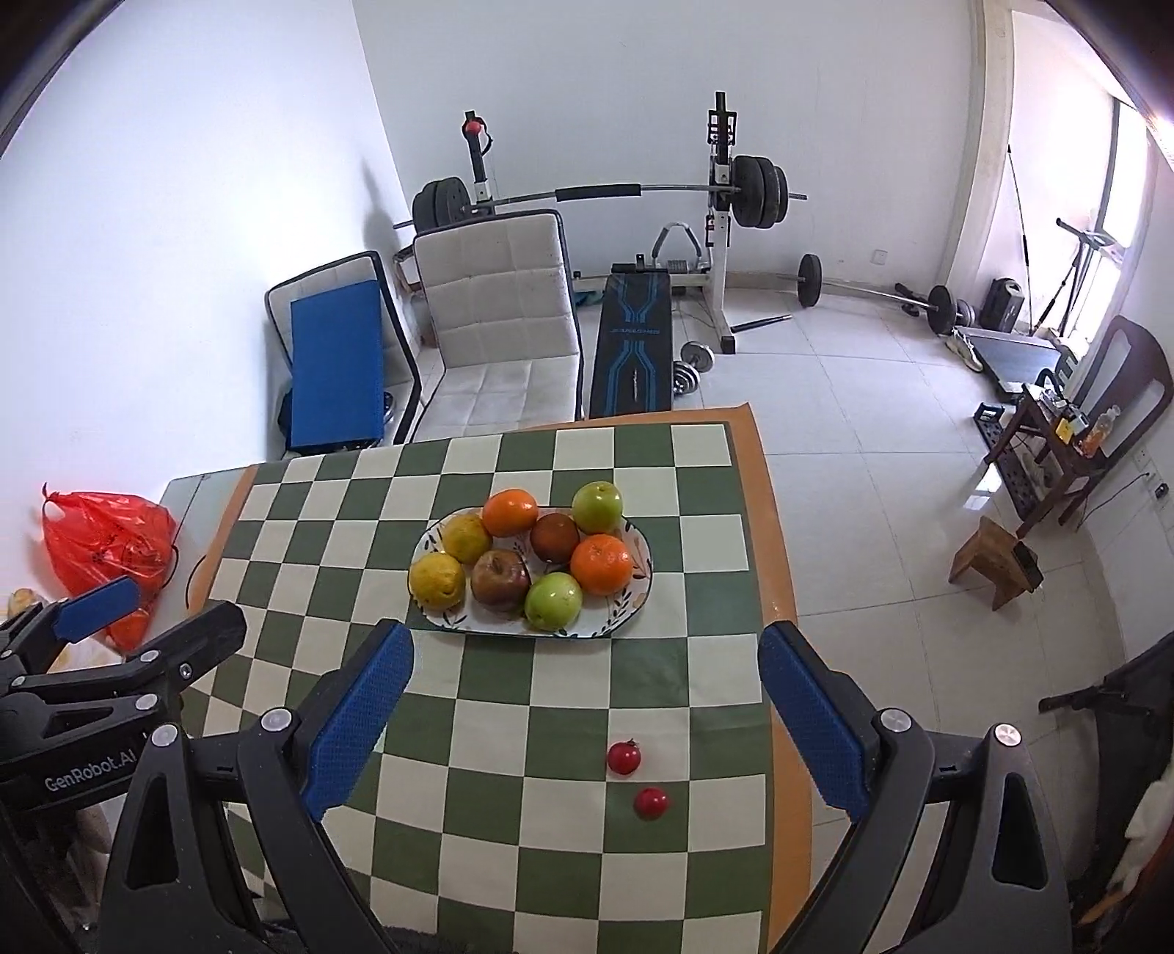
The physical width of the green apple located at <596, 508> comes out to 5.1 cm.
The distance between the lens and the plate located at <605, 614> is 45.1 cm.
